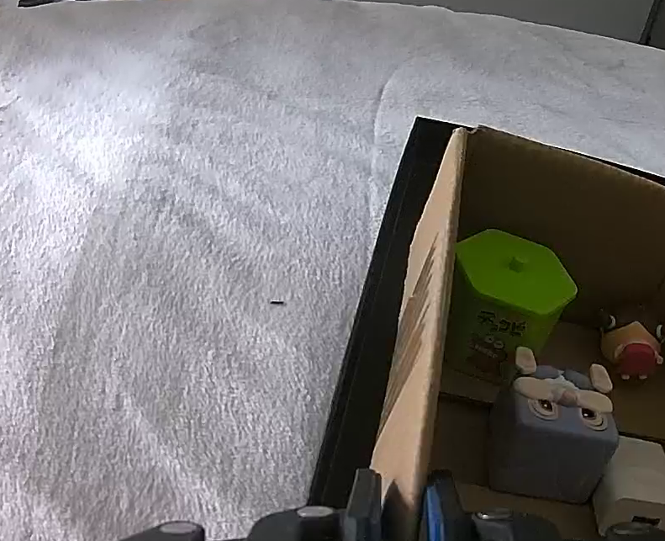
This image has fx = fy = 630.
Guess how far the spot at pixel <520, 204> is from the lens.
a. 5.8 centimeters
b. 15.9 centimeters
c. 26.4 centimeters
d. 9.6 centimeters

c

Next: the spot at pixel <199, 255> or the spot at pixel <159, 332>, which is closer to the camera?
a. the spot at pixel <199, 255>
b. the spot at pixel <159, 332>

b

Need to know if the spot at pixel <146, 178> is further from the camera than the spot at pixel <262, 353>.
a. Yes
b. No

a

Are the camera and the spot at pixel <116, 158> separated by more than 53 centimeters?
a. No
b. Yes

a

What depth does the camera see the spot at pixel <246, 365> at?
a. 27.0 centimeters
b. 41.3 centimeters

a

Now find how far the spot at pixel <116, 158> is from the spot at pixel <146, 178>.
a. 6.9 centimeters
b. 2.2 centimeters
c. 4.7 centimeters
d. 3.2 centimeters

d

